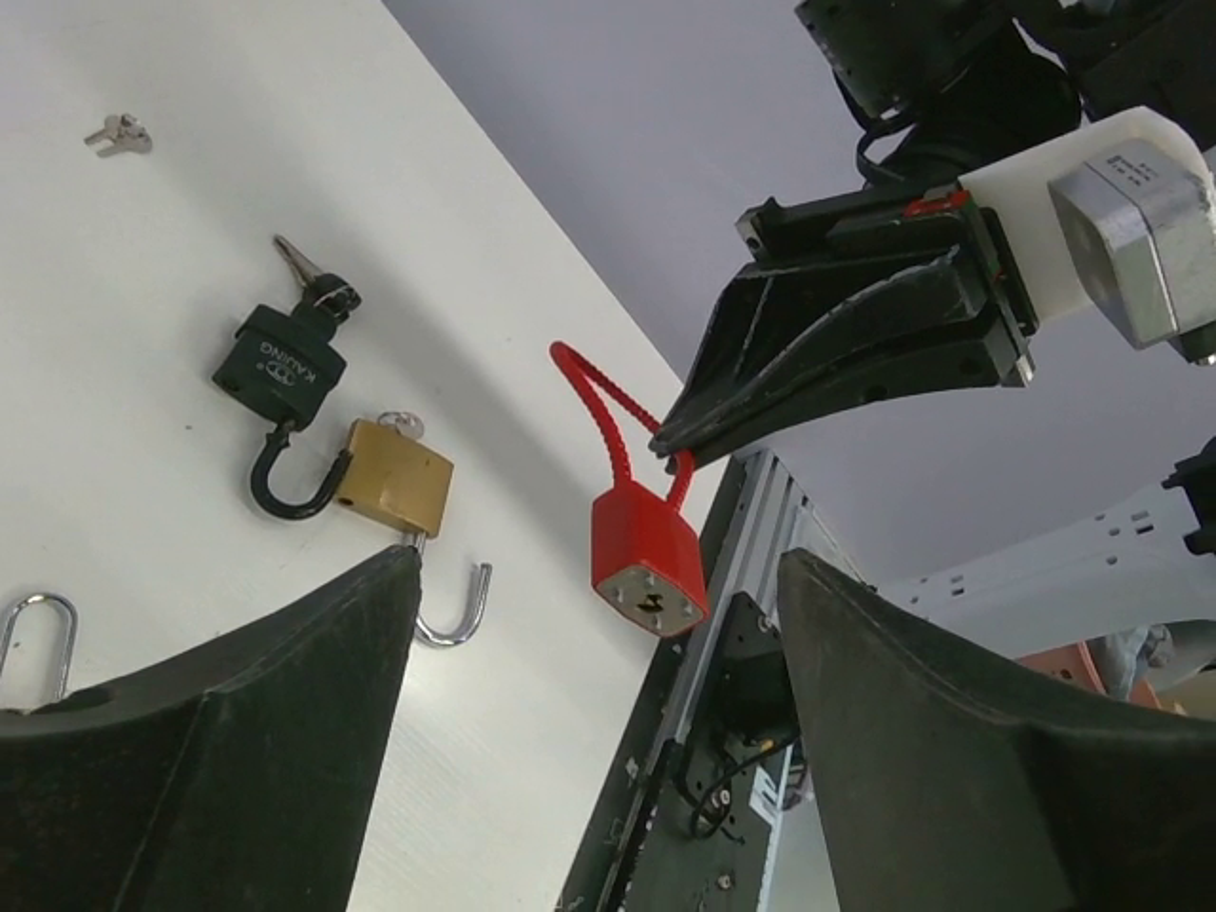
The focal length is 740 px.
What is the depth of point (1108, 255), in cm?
18.5
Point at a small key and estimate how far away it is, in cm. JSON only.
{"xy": [124, 132], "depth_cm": 40.3}
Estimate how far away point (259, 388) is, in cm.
38.2
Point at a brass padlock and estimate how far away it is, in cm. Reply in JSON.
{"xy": [399, 479], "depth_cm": 42.5}
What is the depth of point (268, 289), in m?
0.433
